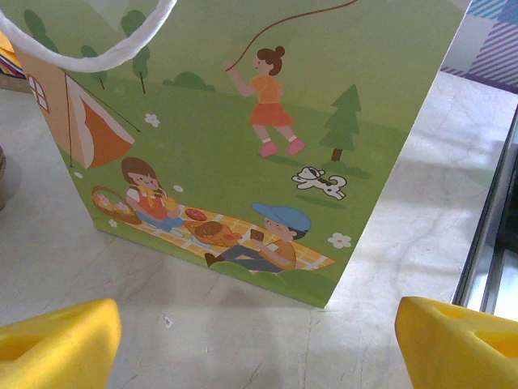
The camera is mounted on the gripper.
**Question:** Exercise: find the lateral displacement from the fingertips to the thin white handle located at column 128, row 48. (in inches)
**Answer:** Roughly 2.0 in left.

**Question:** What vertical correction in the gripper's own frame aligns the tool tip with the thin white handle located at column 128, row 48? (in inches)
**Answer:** Shift 2.8 in up.

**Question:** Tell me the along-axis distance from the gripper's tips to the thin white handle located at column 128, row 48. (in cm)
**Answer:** About 7.1 cm.

